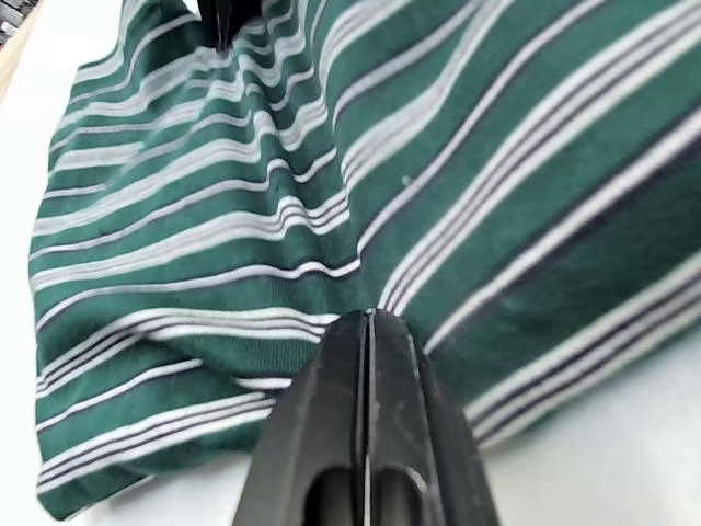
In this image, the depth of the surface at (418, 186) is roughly 9.7 centimetres.
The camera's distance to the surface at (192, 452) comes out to 9.6 centimetres.
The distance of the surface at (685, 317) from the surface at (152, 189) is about 18.9 centimetres.
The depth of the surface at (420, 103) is 9.7 centimetres.
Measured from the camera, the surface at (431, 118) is 9.6 centimetres away.
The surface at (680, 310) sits 8.2 centimetres from the camera.
